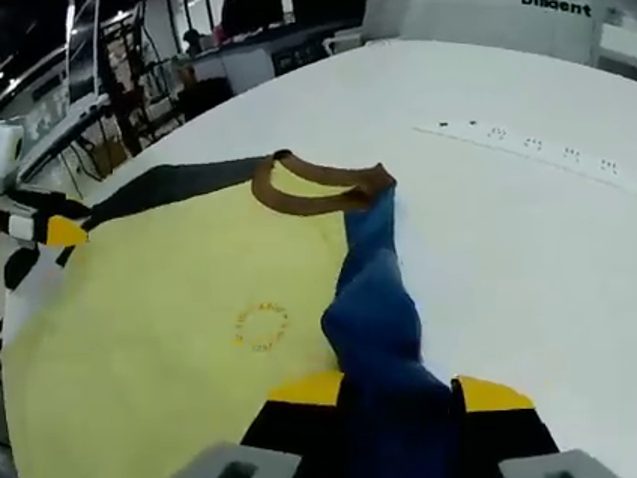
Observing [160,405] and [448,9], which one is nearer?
[160,405]

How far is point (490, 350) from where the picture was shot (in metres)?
0.132

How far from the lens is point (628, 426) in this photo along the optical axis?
0.073 m

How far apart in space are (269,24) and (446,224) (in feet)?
9.753

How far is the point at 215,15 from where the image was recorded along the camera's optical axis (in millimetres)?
4133

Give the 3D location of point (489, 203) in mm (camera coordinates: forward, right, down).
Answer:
(207, 124, -26)

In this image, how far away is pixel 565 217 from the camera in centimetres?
17.8

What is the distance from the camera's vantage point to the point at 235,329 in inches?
6.95

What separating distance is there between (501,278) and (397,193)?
0.359 feet

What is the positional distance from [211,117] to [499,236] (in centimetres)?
53.3

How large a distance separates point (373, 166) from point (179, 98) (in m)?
2.901

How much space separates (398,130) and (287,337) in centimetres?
25.7

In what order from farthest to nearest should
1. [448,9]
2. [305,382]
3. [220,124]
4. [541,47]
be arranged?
1. [448,9]
2. [541,47]
3. [220,124]
4. [305,382]

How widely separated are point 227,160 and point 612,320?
0.397 meters

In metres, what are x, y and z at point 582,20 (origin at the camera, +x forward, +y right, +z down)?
(1.200, 1.680, -1.549)

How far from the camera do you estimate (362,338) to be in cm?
13.1

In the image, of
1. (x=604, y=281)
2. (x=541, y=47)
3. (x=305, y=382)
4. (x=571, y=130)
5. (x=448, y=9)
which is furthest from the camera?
(x=448, y=9)

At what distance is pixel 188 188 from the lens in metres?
0.324

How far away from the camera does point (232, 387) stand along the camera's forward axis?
14.9 centimetres

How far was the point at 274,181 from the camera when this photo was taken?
0.288 m

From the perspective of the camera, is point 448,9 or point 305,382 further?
point 448,9

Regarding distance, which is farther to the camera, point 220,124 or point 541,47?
point 541,47

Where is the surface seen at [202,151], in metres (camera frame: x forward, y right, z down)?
(0.419, -0.170, -0.120)
